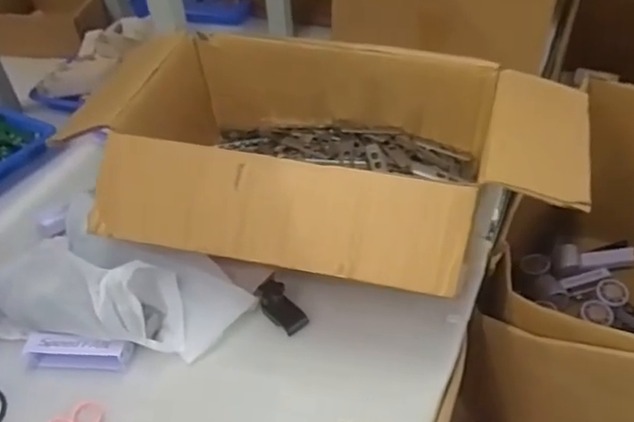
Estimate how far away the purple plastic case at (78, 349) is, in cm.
62.5
